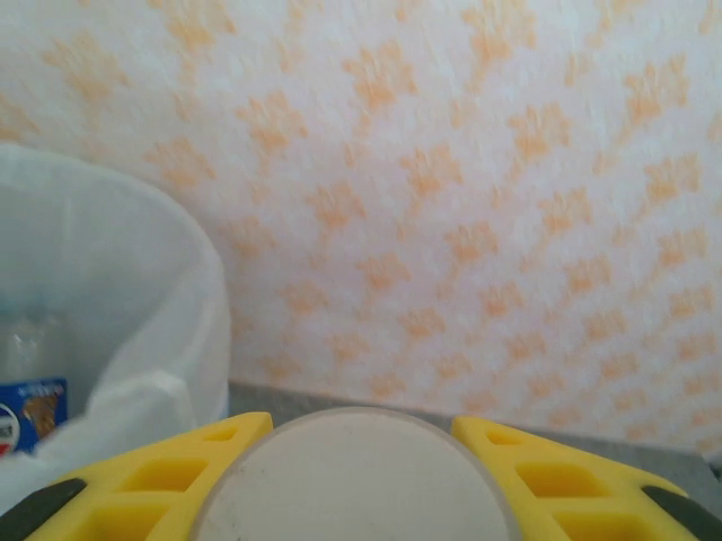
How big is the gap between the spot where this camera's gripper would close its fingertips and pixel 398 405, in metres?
0.559

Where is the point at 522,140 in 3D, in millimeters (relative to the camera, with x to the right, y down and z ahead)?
(143, -112, 378)

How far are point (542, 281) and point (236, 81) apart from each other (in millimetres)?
365

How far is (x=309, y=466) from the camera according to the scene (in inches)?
2.61

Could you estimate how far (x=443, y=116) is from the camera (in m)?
0.363

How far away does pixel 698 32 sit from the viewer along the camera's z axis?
1.067 ft

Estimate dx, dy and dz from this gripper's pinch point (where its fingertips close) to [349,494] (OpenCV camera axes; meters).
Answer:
(-0.002, -0.003, -0.031)

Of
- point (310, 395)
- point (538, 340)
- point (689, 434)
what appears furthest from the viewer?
point (689, 434)

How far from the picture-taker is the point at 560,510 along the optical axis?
58 millimetres

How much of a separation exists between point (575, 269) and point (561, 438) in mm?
339

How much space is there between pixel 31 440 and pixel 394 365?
38.1cm

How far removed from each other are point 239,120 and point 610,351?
1.704 ft

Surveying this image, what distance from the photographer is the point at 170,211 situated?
34.4cm

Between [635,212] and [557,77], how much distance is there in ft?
0.557

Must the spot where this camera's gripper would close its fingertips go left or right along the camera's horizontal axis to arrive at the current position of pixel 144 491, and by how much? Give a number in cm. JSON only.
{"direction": "left", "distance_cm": 3.2}

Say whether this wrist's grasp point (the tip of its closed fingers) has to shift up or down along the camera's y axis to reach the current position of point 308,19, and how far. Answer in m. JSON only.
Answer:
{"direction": "up", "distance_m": 0.215}

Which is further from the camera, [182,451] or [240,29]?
[240,29]

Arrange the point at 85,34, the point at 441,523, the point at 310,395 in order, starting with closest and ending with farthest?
the point at 441,523, the point at 85,34, the point at 310,395

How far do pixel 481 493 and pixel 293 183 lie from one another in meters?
0.363

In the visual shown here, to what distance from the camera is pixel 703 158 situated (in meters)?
0.391

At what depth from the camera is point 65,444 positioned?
20.4 cm

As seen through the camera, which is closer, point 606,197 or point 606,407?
point 606,197

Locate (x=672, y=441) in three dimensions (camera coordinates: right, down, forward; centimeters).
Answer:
(51.5, 27.6, 71.3)

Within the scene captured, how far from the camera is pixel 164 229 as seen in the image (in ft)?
1.143

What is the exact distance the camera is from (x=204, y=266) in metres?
0.323

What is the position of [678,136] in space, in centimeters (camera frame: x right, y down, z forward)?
(27.8, -11.6, 37.8)

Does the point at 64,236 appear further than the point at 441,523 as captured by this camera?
Yes
